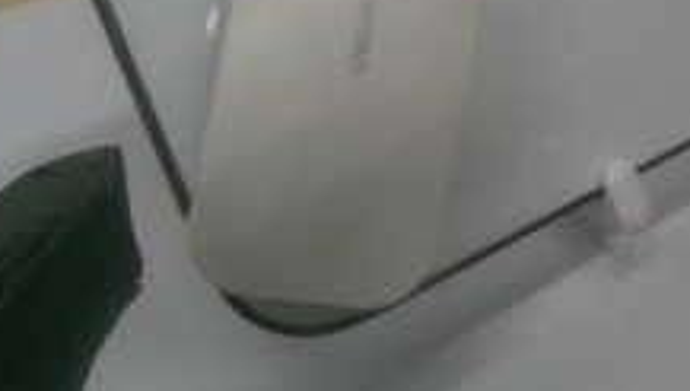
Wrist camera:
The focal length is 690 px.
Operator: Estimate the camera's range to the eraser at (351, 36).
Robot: Roughly 7.5 in.
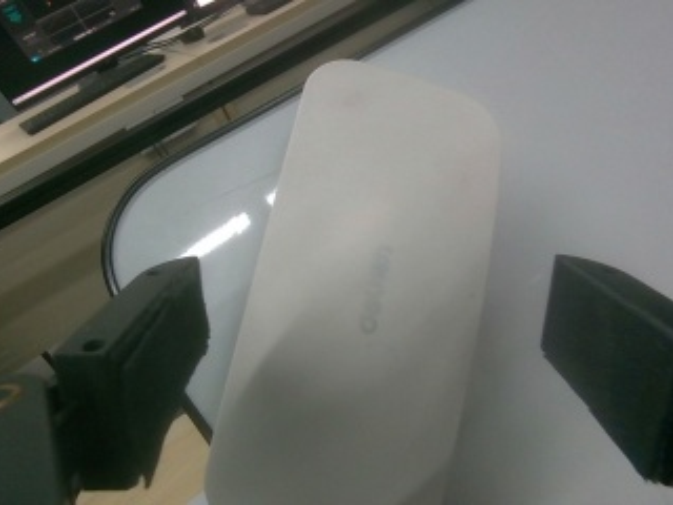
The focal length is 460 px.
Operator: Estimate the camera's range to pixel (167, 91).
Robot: Roughly 44.6 in.
